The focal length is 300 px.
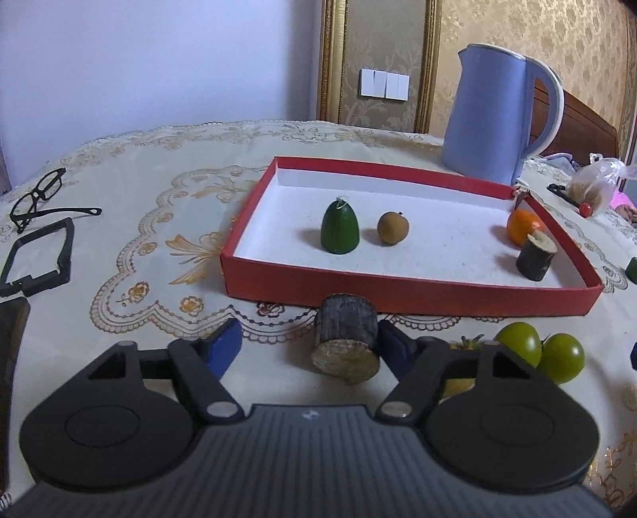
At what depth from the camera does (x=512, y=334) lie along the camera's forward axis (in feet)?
0.442

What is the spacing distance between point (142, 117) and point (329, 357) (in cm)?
95.5

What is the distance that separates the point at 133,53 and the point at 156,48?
7.8 centimetres

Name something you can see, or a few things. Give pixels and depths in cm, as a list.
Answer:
- brown round fruit (393,227): 23.2 cm
- white floor (428,256): 23.5 cm
- dark cut cane segment (345,344): 12.9 cm
- dark cane stub (536,258): 20.5 cm
- green avocado-shaped fruit (340,228): 22.0 cm

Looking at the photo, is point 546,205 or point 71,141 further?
point 71,141

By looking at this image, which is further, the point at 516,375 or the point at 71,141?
the point at 71,141

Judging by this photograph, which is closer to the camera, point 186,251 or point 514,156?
point 186,251

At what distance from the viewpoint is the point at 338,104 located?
815mm

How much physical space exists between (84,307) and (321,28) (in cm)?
88.1

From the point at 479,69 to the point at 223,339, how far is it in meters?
0.491

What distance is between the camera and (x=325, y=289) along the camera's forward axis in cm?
17.1

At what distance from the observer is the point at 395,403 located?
0.204 feet

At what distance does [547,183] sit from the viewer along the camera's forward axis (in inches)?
18.86

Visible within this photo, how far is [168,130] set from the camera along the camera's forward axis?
1.826 ft

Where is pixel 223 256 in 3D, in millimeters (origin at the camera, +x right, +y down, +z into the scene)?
(-50, 3, 167)

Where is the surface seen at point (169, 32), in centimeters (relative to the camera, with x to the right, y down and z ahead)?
(-42.4, -65.8, 63.4)

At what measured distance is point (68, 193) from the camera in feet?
1.051

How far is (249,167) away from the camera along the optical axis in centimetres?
37.7
